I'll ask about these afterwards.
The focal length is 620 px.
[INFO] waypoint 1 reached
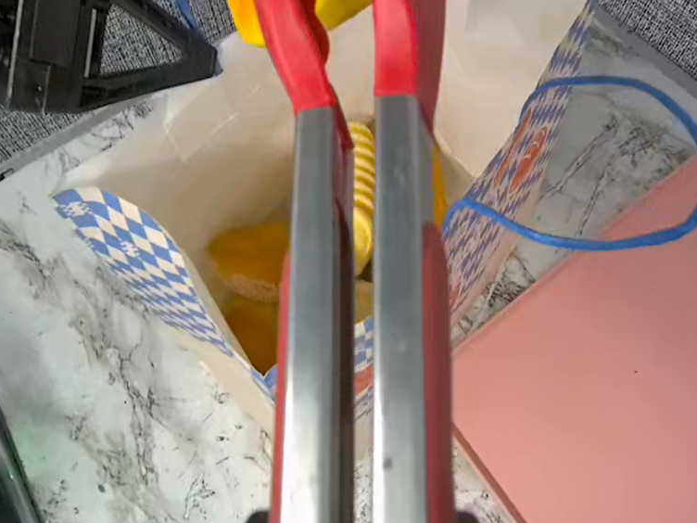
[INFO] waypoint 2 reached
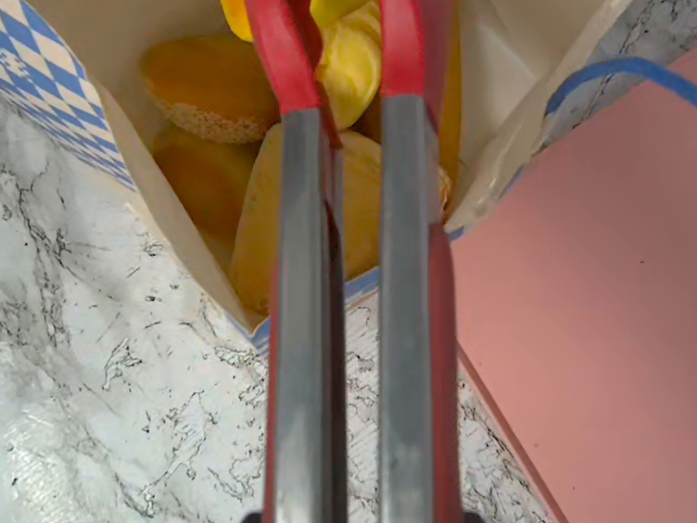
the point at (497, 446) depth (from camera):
42 centimetres
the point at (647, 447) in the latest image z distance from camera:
43 centimetres
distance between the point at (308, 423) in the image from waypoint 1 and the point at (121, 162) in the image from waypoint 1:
26 centimetres
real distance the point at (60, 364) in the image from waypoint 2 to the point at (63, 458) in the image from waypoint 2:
5 centimetres
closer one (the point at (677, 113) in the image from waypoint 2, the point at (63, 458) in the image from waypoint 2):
the point at (63, 458) in the image from waypoint 2
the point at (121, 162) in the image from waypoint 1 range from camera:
31 centimetres
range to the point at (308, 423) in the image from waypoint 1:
8 centimetres
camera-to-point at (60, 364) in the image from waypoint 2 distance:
41 centimetres
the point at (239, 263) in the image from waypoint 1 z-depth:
46 centimetres
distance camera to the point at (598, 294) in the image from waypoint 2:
44 centimetres
